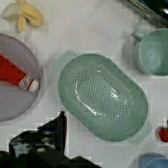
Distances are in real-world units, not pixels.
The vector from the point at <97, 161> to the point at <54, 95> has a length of twenty-two centimetres.
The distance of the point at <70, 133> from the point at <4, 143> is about eighteen centimetres.
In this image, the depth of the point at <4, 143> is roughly fifty-eight centimetres.
